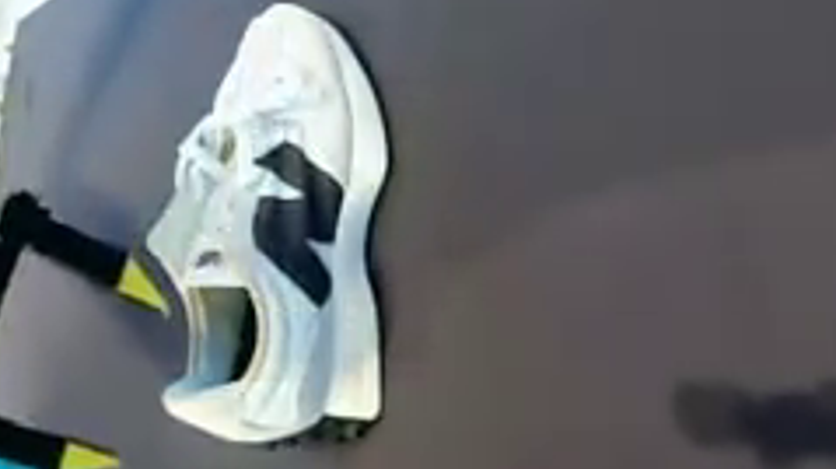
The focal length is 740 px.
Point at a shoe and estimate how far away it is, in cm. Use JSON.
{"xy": [257, 236], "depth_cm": 41.5}
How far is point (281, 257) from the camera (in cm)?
42.2
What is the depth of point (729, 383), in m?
0.30
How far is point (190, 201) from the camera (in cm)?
43.9
